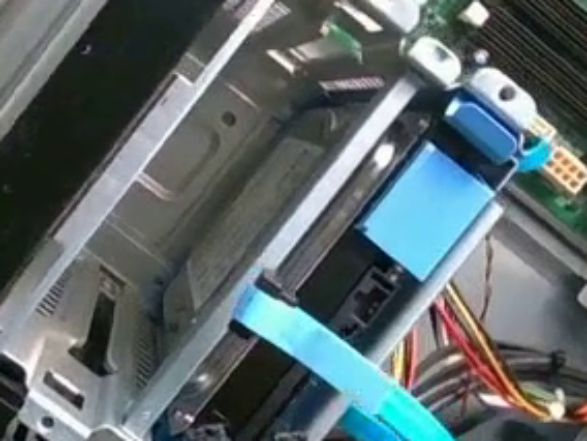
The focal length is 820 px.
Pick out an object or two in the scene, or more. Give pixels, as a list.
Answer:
- flat light-blue data cable (346, 375)

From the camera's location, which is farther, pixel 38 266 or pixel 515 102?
pixel 515 102

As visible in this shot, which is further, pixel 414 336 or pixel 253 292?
pixel 414 336

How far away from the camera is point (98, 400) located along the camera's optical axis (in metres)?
0.21

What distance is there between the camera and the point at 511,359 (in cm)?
31.5

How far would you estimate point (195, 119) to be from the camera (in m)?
0.34

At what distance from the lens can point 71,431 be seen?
0.19 meters

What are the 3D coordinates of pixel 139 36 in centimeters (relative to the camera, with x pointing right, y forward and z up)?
(-3.1, 16.1, 3.7)

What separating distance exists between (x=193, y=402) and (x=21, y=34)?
0.19 meters

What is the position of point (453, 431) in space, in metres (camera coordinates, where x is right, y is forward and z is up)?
(0.068, 0.371, -0.090)

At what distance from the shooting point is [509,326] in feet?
1.22

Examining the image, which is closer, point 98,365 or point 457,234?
point 457,234

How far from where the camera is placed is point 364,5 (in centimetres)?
18.5

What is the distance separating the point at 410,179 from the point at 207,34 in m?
0.06

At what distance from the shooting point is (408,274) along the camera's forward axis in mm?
201

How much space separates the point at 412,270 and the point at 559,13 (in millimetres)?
182

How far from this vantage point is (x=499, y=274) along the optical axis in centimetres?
36.7

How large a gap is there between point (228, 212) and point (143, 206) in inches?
1.77
